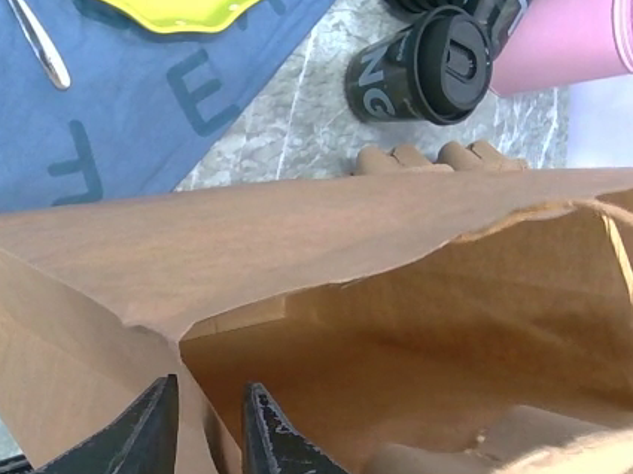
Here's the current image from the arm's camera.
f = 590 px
If we only count the gripper's forward direction, how far is the spoon at (33, 27) from the fingertips, in centimetres? Just the number.
Answer:
29.9
How far to go forward till I'm level with the brown paper bag at (206, 258), in centimetres? Just the number.
Answer:
6.4
Is the spoon at (33, 27) to the gripper's left or to its right?
Answer:
left
Which way, and how far, should the hand shift sideways to be centered on the brown paper bag at (206, 258), in centimetres? Just the number. Positive means right.
Answer:
-0.4
